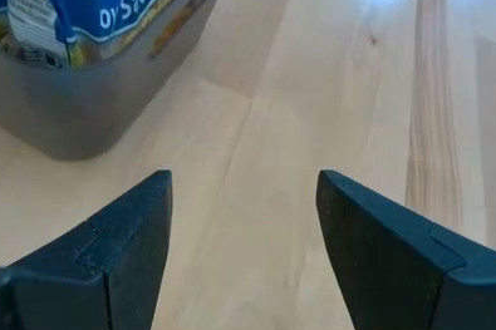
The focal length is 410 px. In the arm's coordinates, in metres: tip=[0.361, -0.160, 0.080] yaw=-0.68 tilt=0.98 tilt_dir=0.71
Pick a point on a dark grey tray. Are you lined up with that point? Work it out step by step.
Dark grey tray: pixel (96, 104)
Going straight down, the gripper lands at: (178, 265)
Gap right in the image ≈ -0.044 m
Gap up in the image ≈ 0.042 m
Image right, in the arm's axes = (cos(yaw), sin(yaw)) = (cos(-0.68), sin(-0.68)) = (0.778, -0.629)
Image up, in the arm's axes = (-sin(yaw), cos(yaw)) = (0.629, 0.778)
Move = gap right × image right + gap up × image up = -0.044 × (0.778, -0.629) + 0.042 × (0.629, 0.778) = (-0.008, 0.060) m
Goal = tip + move = (0.361, -0.160) + (-0.008, 0.060) = (0.353, -0.100) m
Length of the move = √((-0.008)² + 0.060²) = 0.061 m
Lined up (within 0.02 m)? 0.061 ≥ 0.02, so no
